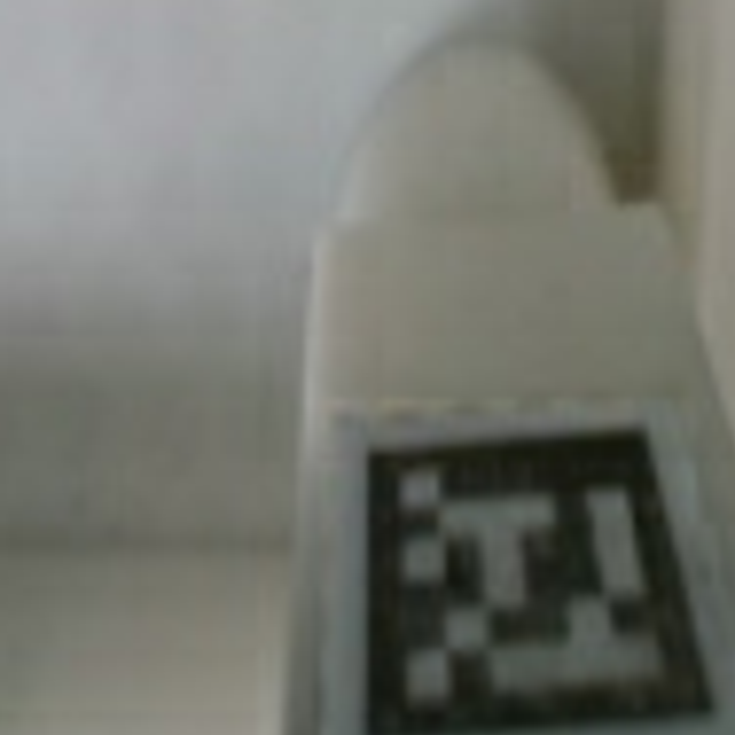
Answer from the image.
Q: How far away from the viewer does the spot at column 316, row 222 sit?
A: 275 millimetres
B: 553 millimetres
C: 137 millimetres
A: C
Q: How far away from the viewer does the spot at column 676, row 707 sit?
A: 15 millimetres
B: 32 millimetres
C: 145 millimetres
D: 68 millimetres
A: D
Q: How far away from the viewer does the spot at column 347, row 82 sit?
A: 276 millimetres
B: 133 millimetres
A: B
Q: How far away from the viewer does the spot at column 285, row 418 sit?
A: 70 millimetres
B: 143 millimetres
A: B
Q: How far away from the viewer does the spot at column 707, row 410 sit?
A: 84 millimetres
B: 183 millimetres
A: A
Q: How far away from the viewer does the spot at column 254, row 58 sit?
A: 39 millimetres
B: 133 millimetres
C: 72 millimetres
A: B
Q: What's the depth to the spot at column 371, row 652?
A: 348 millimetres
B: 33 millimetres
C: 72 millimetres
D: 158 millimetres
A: C
